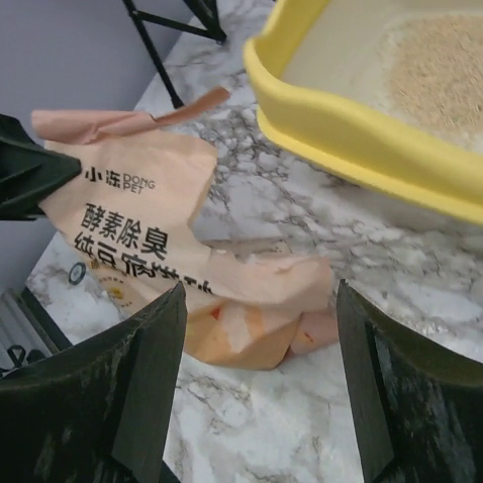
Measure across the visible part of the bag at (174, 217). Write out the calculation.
Physical span ≈ 25.4 cm
Edge pixels: (111, 111), (264, 368)
Apparent span = √((264 - 111)² + (368 - 111)²) = 299 px
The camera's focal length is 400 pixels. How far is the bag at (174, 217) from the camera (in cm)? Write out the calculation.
Distance from the camera = focal length × physical span / apparent span = 400 × 25.4 / 299 = 34.0 cm
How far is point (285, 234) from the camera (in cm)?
46.7
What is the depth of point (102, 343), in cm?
9.2
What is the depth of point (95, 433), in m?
0.072
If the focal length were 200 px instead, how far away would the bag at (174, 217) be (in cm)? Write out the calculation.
Distance from the camera = focal length × physical span / apparent span = 200 × 25.4 / 299 = 17.0 cm
